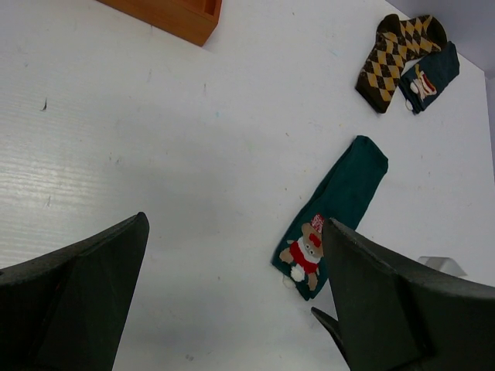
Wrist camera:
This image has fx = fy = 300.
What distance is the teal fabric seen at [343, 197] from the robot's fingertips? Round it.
0.32 m
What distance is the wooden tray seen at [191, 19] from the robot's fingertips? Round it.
0.27 m
